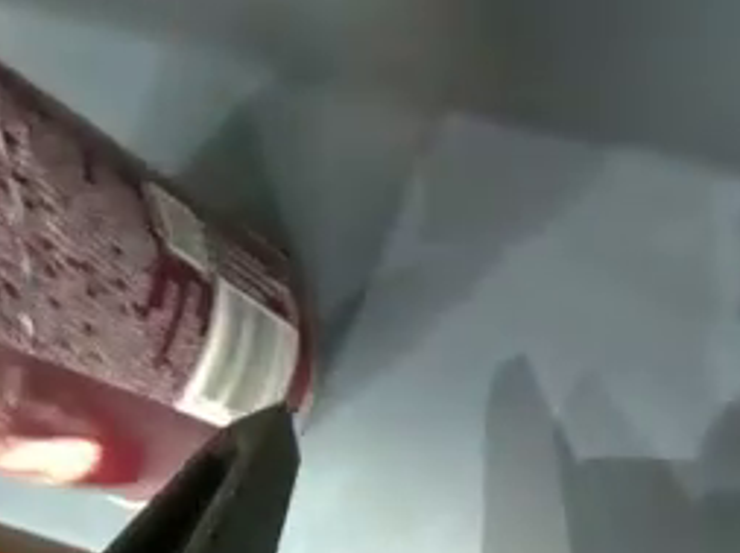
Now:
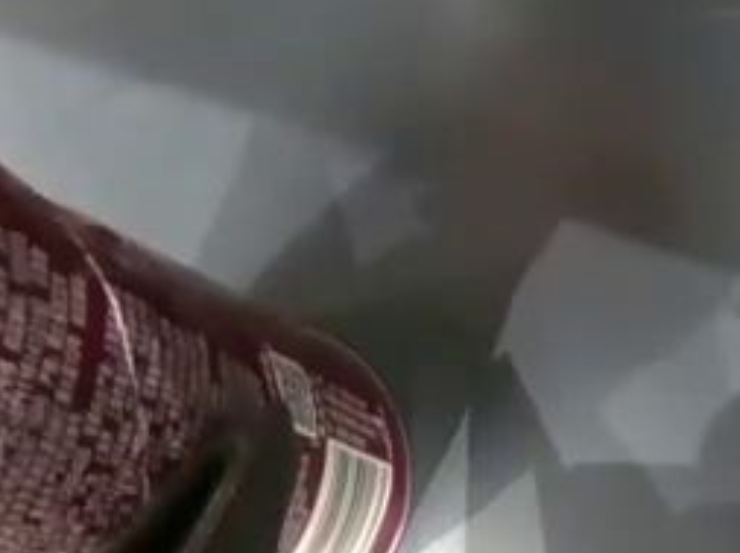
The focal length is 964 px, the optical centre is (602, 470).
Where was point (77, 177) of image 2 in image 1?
out of view
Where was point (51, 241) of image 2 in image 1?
out of view
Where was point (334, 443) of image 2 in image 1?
[227, 285]
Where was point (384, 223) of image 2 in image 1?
[275, 112]
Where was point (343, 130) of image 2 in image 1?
[236, 33]
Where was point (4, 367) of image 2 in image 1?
out of view
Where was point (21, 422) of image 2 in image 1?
out of view
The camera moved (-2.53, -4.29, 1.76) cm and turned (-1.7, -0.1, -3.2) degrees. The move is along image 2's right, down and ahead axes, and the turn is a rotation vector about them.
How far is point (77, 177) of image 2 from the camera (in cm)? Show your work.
Match in image 1: out of view, so can't triangulate
Depth by eye ~ 22.4 cm
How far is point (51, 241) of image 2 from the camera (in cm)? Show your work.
Match in image 1: out of view, so can't triangulate
Depth by eye ~ 10.6 cm
